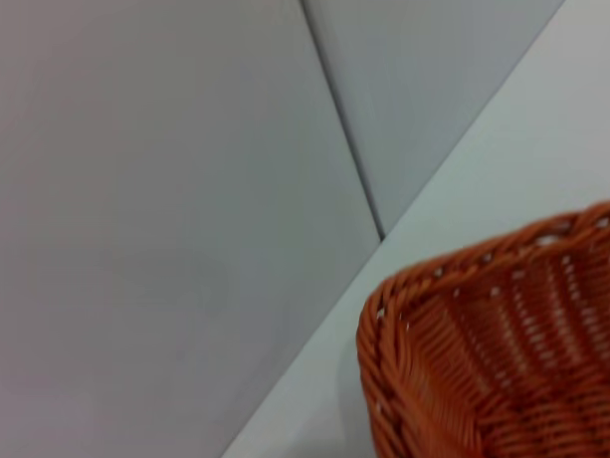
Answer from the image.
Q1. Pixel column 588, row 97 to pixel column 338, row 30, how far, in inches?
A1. 9.1 in

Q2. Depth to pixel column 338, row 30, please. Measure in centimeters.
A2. 26.0 cm

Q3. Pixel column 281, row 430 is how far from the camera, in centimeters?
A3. 33.0 cm

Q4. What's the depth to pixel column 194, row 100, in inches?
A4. 8.3 in

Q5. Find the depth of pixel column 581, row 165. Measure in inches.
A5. 14.9 in

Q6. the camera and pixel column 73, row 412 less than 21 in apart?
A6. Yes

